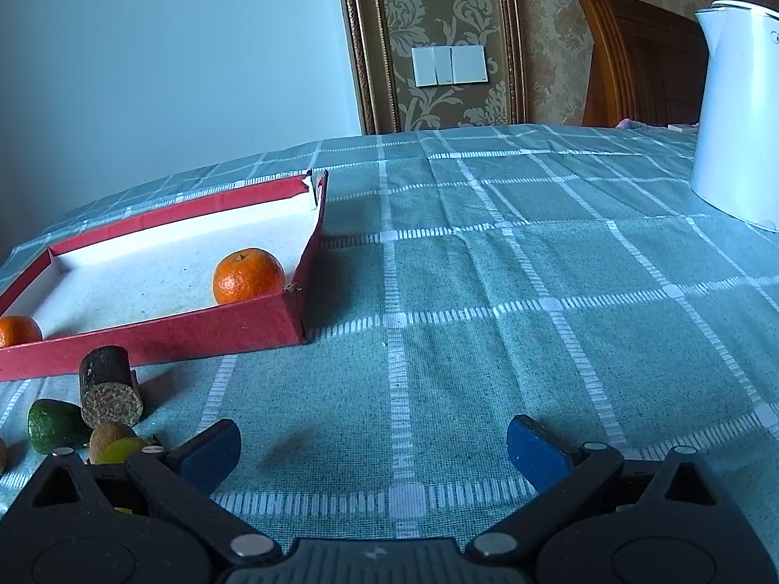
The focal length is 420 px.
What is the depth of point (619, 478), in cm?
7.6
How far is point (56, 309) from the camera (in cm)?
29.9
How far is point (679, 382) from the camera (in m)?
0.159
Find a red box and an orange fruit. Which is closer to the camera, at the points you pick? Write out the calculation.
Red box: pixel (81, 291), depth: about 31.6 cm
Orange fruit: pixel (247, 273), depth: about 22.6 cm
Compare the depths: 22.6 < 31.6
Closer: orange fruit
